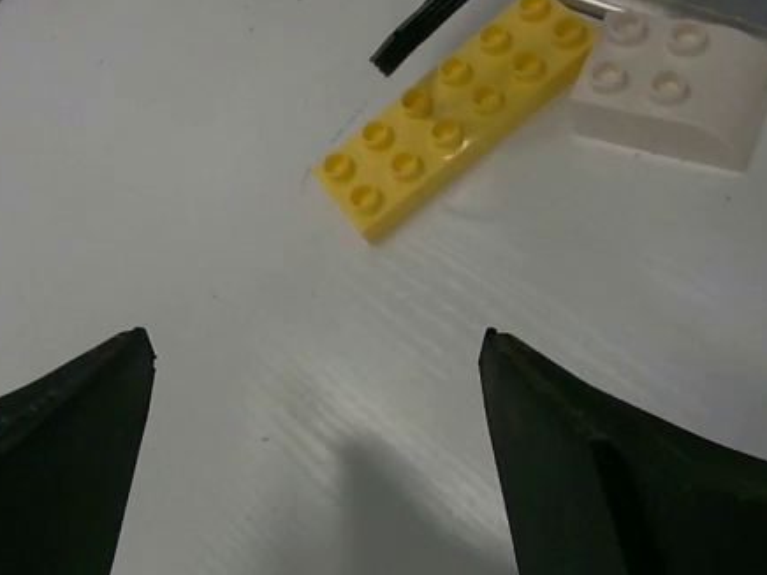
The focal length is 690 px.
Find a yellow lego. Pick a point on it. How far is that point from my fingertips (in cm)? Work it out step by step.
Where the fingertips would meet: pixel (314, 354), depth ~ 14.9 cm
Yellow lego: pixel (525, 57), depth ~ 20.9 cm
Ahead = object depth - fingertip depth = 20.9 - 14.9 = 6.0 cm
Right of the fingertips ~ 6.1 cm
Down from the fingertips ~ -8.3 cm
Total distance = sqrt(ahead**2 + right**2 + down**2) = sqrt(6.0**2 + 6.1**2 + (-8.3)**2) = 11.9 cm
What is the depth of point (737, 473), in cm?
7.3
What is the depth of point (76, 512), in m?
0.109
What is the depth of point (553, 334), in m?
0.189
